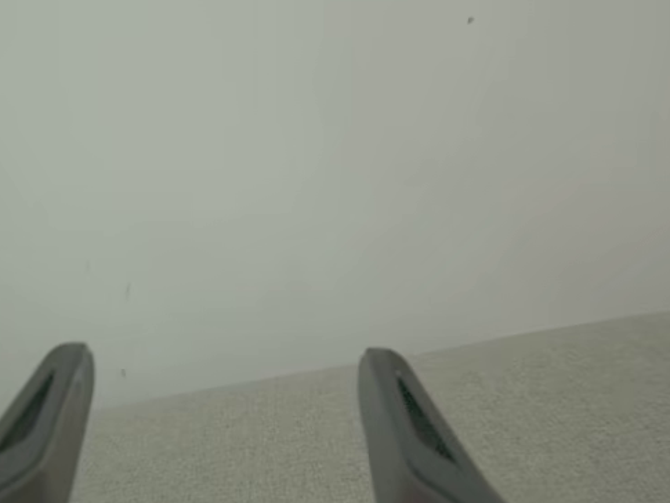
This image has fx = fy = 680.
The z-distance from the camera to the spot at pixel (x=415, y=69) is 64 centimetres.
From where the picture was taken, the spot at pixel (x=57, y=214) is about 64 centimetres away.
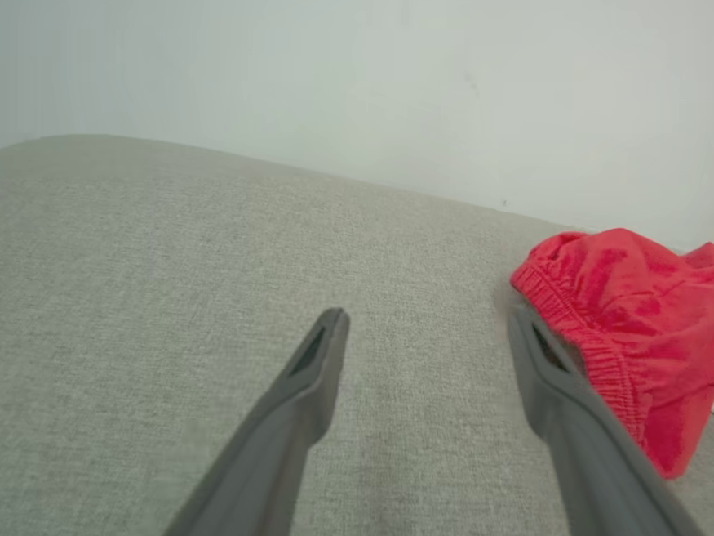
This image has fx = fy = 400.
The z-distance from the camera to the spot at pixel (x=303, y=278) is 24 centimetres.
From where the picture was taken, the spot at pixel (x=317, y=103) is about 58 centimetres away.
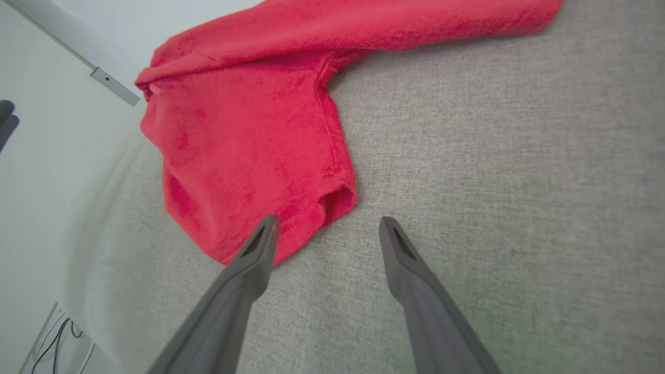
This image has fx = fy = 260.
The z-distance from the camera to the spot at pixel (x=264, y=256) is 8 centimetres.
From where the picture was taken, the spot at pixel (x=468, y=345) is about 6 centimetres away.
